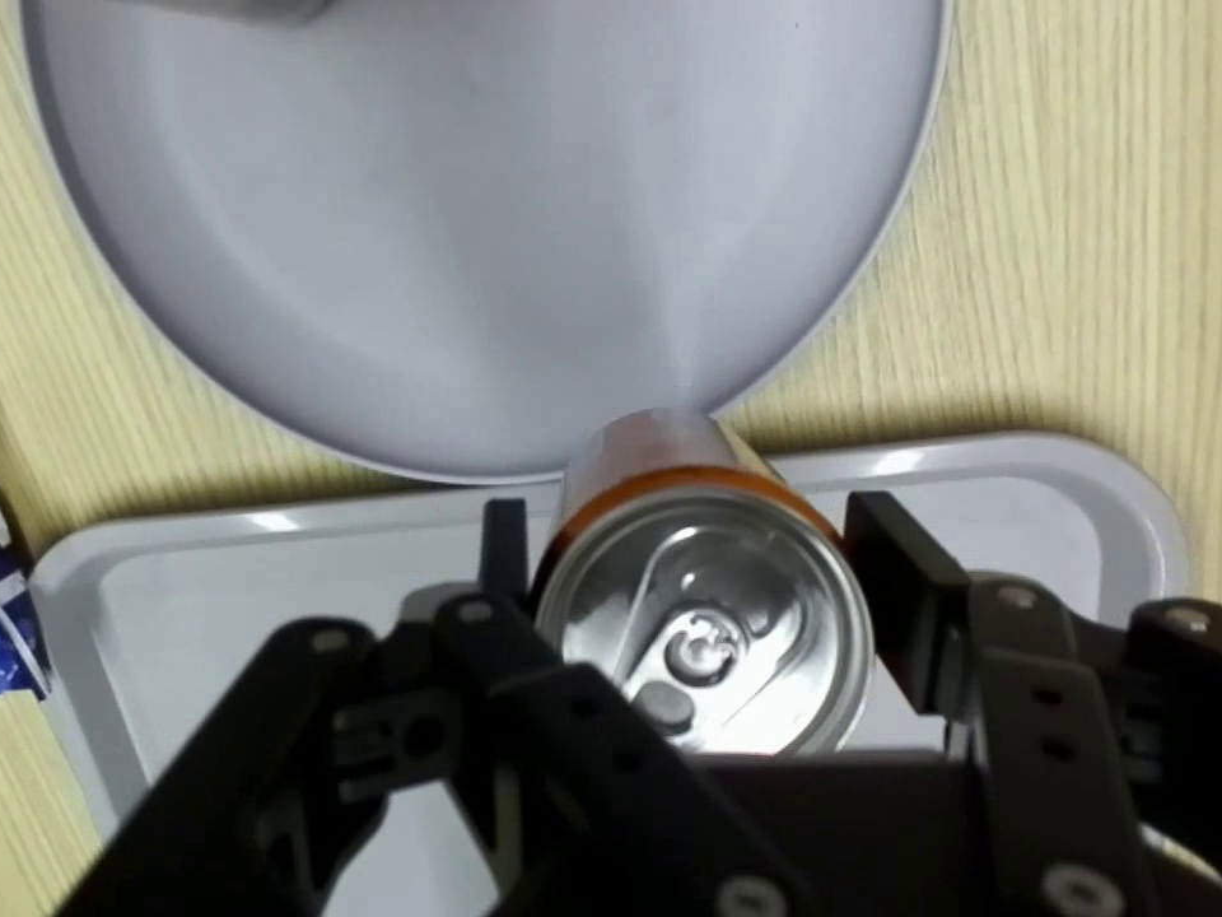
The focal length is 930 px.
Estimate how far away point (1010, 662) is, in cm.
9.9
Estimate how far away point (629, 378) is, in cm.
30.5
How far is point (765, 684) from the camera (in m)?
0.15
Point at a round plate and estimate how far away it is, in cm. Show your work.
Location: (485, 224)
Edges: (96, 241), (876, 241)
Size in the image = 876 - 96 = 780 px
Physical size ≈ 24.3 cm
Distance from the camera = focal length · physical size / size in the image = 930 · 24.3 / 780 = 29.0 cm
